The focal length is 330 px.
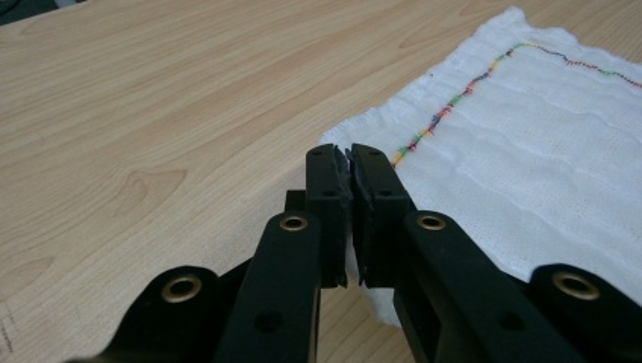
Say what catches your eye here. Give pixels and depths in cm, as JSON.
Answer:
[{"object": "cloth", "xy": [529, 114], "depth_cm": 20.6}]

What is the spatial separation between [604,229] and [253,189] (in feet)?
0.58

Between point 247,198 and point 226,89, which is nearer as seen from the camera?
point 247,198

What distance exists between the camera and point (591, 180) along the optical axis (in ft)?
0.58

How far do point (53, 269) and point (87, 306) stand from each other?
24mm

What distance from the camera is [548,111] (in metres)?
0.21

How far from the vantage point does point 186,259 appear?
14.6 centimetres

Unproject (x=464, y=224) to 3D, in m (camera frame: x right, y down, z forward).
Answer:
(0.071, 0.021, 0.164)

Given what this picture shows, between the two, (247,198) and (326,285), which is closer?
(326,285)

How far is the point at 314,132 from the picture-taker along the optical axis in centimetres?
19.1

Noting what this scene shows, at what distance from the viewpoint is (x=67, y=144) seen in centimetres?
17.4

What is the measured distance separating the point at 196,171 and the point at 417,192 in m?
0.12

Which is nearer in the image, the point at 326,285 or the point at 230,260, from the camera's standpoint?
the point at 326,285

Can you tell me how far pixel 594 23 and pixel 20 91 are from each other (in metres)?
0.43

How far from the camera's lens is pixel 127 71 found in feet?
0.68

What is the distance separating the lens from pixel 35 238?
146 millimetres

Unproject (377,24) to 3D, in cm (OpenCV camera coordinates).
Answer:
(4.4, -12.2, 25.4)

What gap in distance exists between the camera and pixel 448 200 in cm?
17.1
